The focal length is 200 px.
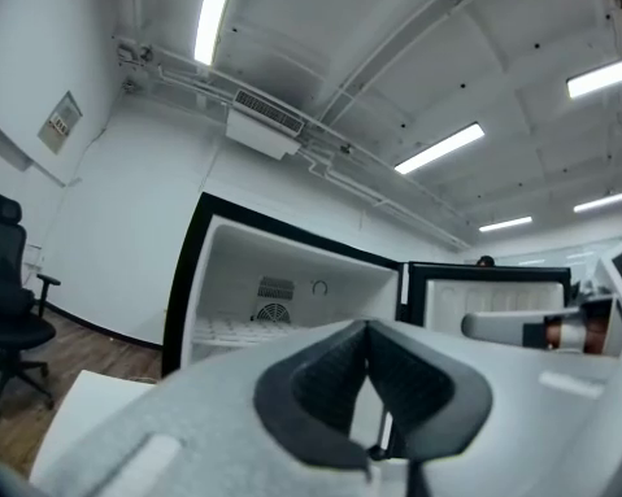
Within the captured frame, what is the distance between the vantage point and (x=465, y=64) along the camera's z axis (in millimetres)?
1193

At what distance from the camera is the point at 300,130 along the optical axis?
223.9 cm

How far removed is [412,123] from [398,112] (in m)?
0.32

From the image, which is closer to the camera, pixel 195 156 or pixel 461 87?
pixel 461 87

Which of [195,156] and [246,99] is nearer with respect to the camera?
[246,99]

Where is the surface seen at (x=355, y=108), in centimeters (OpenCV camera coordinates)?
(55.9, -201.9, 234.8)

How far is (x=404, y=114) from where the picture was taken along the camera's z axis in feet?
7.26

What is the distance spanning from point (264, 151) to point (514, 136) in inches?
156.60

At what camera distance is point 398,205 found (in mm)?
3235

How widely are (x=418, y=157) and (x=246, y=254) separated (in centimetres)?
247.9

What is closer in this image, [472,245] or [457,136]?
[457,136]

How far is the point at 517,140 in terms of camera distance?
1747 mm

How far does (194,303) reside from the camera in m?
0.22

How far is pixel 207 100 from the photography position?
2.33 meters

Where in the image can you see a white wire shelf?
[239, 335]

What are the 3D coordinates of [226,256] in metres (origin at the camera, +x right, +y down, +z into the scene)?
(-0.183, 0.019, 0.426)

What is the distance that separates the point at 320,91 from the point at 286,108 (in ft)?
1.58

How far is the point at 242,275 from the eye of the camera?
0.44 meters
